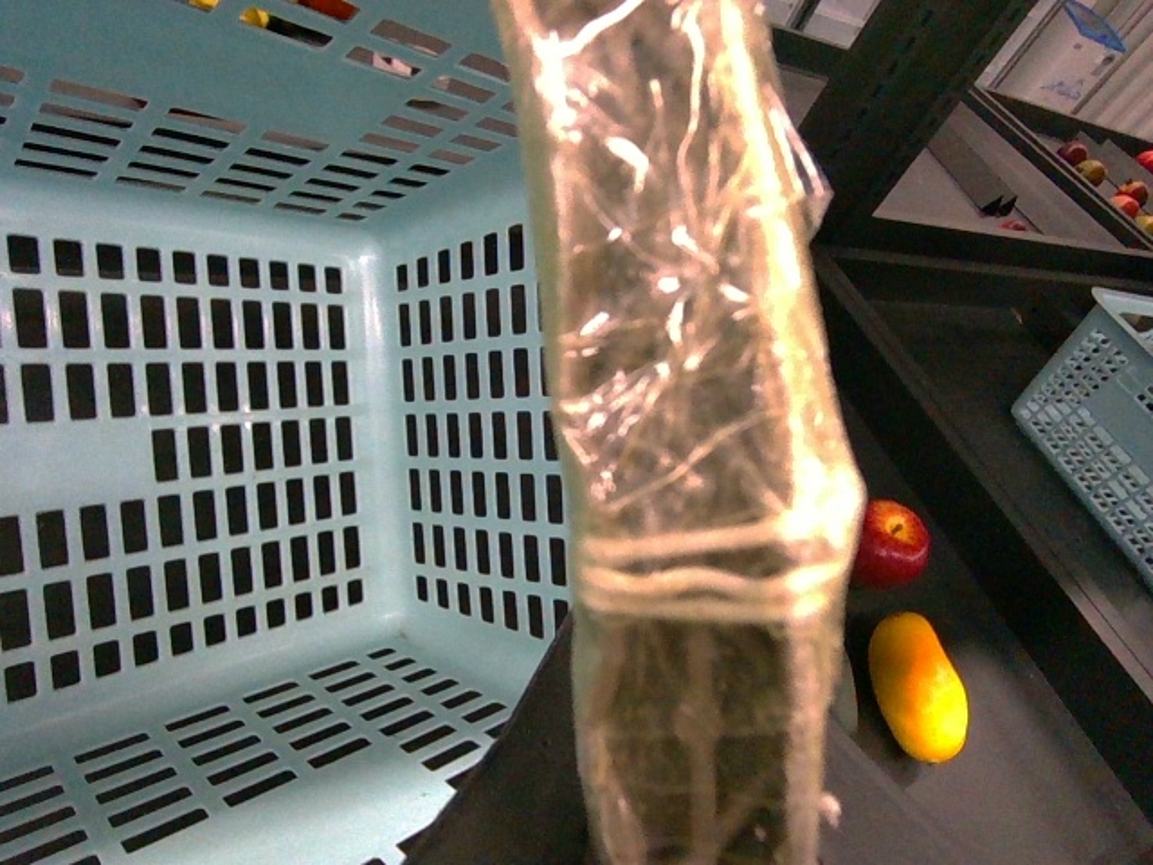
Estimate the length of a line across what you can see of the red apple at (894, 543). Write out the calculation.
Actual size: about 8.0 cm
Endpoints: (885, 588), (903, 505)
Size in pixels = sqrt((903 - 885)^2 + (588 - 505)^2) = 85 px
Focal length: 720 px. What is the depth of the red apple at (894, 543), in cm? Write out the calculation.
Distance = focal length * actual size / size in pixels = 720 * 8.0 / 85 = 67.8 cm
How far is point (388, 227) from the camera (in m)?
0.318
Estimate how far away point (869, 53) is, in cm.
79.8
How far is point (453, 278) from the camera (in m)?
0.309
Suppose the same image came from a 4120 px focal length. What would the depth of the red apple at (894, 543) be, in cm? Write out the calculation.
Distance = focal length * actual size / size in pixels = 4120 * 8.0 / 85 = 387.8 cm
